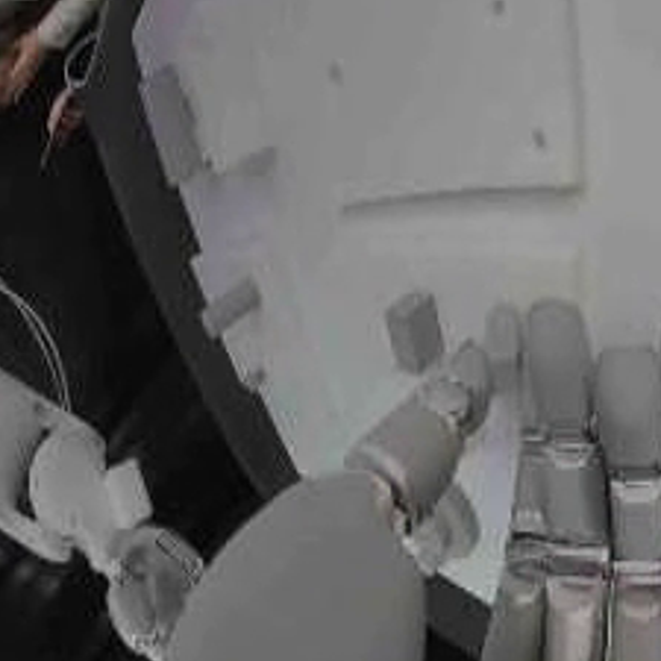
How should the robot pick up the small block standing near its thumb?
Pinch its sides gently
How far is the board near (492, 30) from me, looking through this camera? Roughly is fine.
around 96 millimetres
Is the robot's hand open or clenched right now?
Open
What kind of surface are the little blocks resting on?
A pale tabletop with dark edges
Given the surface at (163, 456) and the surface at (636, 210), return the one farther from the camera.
the surface at (163, 456)
